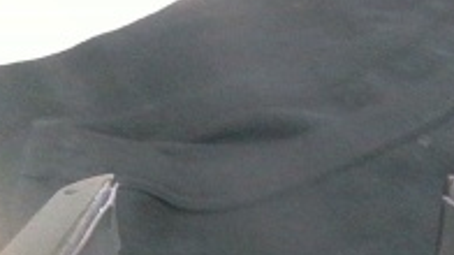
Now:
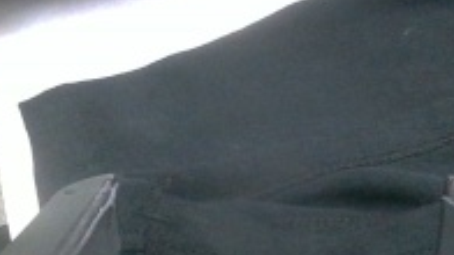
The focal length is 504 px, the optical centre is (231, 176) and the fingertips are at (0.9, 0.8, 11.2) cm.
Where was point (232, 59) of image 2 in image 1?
[149, 35]
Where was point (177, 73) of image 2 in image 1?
[100, 49]
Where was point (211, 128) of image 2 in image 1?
[132, 90]
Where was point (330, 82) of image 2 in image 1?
[233, 47]
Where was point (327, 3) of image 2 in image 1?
out of view
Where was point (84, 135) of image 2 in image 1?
[17, 104]
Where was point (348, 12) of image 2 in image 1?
out of view
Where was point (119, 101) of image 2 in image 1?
[51, 75]
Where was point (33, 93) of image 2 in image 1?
out of view
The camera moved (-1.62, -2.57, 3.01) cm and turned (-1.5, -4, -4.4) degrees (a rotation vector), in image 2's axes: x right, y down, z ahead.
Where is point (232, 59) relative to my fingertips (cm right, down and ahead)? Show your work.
In image 1: (149, 35)
Lens distortion: small
Corrected for the turn = (149, 35) rotated by (1.5, 4, 4.4) degrees = (196, 17)
Disparity in y = 17 - 59 = -42 px
Pixels from centre = 17 - 176 = -159 px
Depth = (focal length * move down - pixels from centre * move ahead) / disparity = (504 * (-2.57) - (-159) * 3.01) / (-42) = (-1295.28 - (-478.59)) / (-42) = -816.69 / (-42) = 19.4 cm
Right of the camera = (x - centre x) * depth / focal length = (232 - 231) * 19.4 / 504 = 0.0 cm
Down from the camera = (y - centre y) * depth / focal length = (59 - 176) * 19.4 / 504 = -4.5 cm
From the fingertips = (right, down, depth) - fingertips = (0.0, -4.5, 19.4) - (0.9, 0.8, 11.2) = (-0.9, -5.3, 8.2) cm
If I closed now, would that point be between the fingertips? no
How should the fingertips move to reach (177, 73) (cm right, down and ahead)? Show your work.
In image 1: (100, 49)
Lens distortion: small
Corrected for the turn = (100, 49) rotated by (1.5, 4, 4.4) degrees = (147, 29)
Disparity in y = 29 - 73 = -44 px
Pixels from centre = 29 - 176 = -147 px
Depth = (focal length * move down - pixels from centre * move ahead) / disparity = (504 * (-2.57) - (-147) * 3.01) / (-44) = (-1295.28 - (-442.47)) / (-44) = -852.81 / (-44) = 19.4 cm
Right of the camera = (x - centre x) * depth / focal length = (177 - 231) * 19.4 / 504 = -2.1 cm
Down from the camera = (y - centre y) * depth / focal length = (73 - 176) * 19.4 / 504 = -4.0 cm
From the fingertips = (right, down, depth) - fingertips = (-2.1, -4.0, 19.4) - (0.9, 0.8, 11.2) = (-3.0, -4.8, 8.2) cm
If I closed now, would that point be between the fingertips? no
